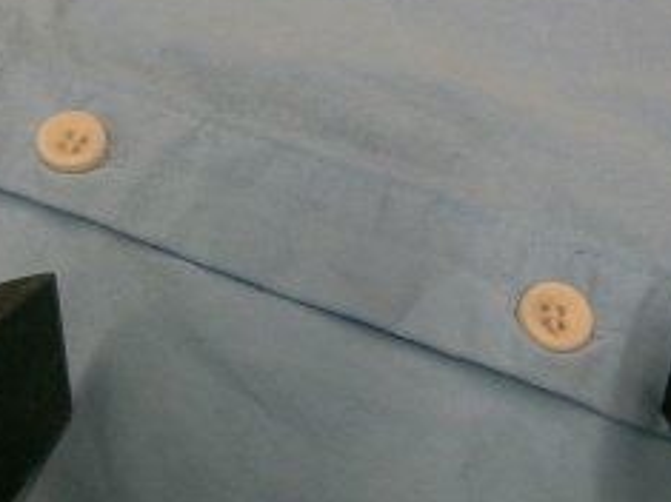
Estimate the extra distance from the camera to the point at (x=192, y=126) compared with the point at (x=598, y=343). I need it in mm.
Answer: 20 millimeters
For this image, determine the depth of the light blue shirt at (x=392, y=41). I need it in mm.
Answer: 132 millimeters
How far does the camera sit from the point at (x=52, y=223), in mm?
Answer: 109 millimeters
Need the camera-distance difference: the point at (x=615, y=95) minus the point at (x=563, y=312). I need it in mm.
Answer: 23 millimeters
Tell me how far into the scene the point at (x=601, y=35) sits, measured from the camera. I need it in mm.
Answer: 135 millimeters
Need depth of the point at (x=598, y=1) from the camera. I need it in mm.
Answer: 139 millimeters
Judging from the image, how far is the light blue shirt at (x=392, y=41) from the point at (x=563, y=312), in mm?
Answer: 67 millimeters
